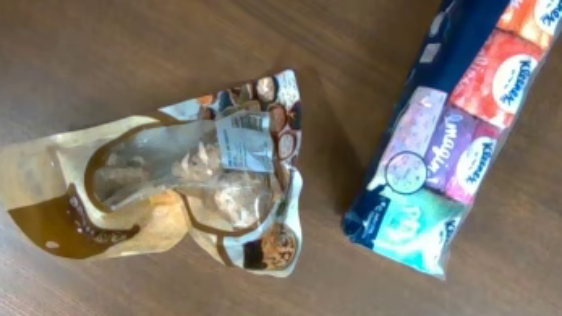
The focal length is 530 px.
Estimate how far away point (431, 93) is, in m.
0.326
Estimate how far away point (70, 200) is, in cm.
36.3
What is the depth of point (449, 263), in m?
0.401
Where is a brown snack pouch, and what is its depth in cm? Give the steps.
Position in the image: (115, 185)
Endpoints: (33, 241), (297, 170)
Apparent size = sqrt((297 - 33)**2 + (241 - 170)**2) = 273 px
Physical size ~ 17.7 cm
Depth = focal length * physical size / apparent size = 530 * 17.7 / 273 = 34.4 cm
